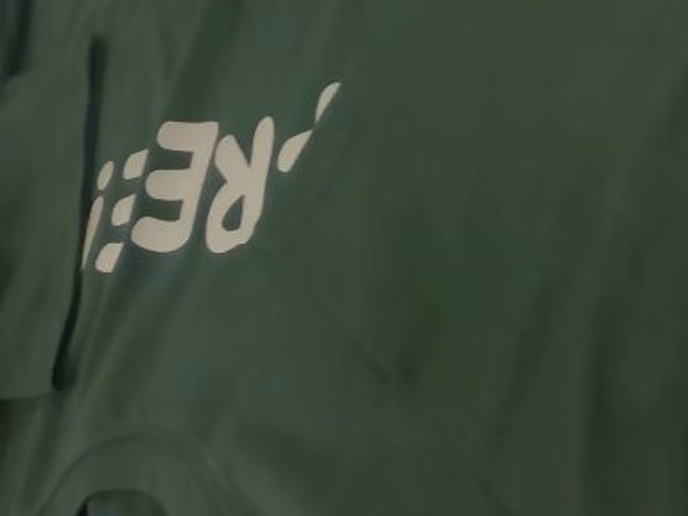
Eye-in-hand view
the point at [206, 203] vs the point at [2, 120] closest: The point at [206, 203]
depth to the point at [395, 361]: 30.9 cm
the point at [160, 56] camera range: 47.5 cm
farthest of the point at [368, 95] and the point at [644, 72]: The point at [368, 95]
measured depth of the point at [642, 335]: 25.4 cm
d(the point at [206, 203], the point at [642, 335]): 20.6 cm
